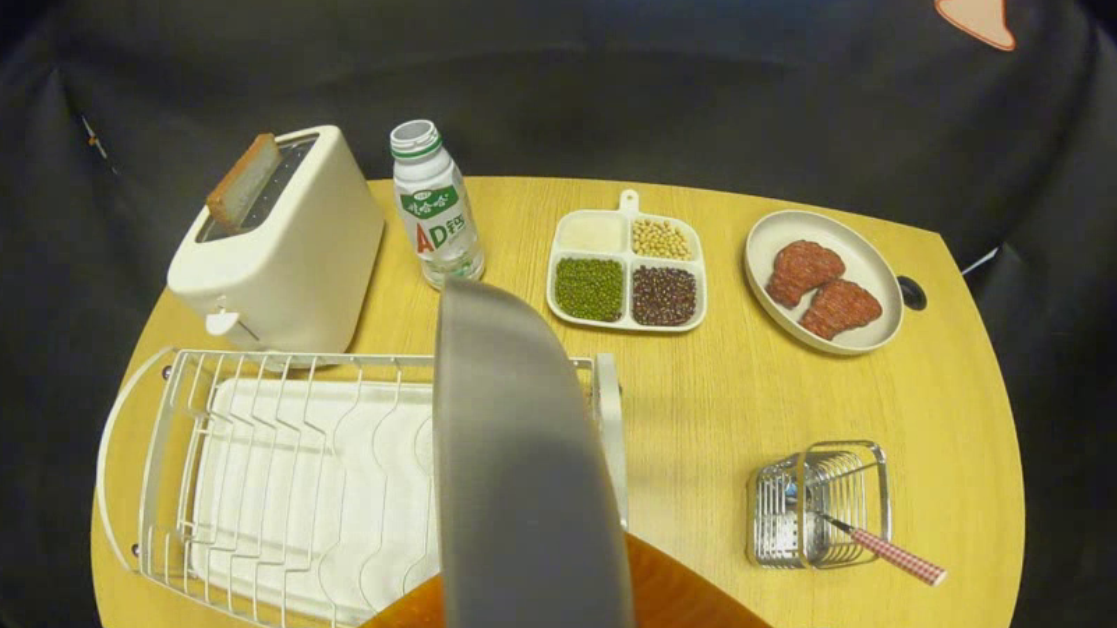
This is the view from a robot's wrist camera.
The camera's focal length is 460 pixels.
Question: Tell me how wide the small tray seen at x=625, y=214 is. Use inches. Leave out the unit.
Answer: 6.5

Question: Give the depth of the plate seen at x=792, y=225 relative to the camera. Use inches. Leave out the unit.
Answer: 19.9

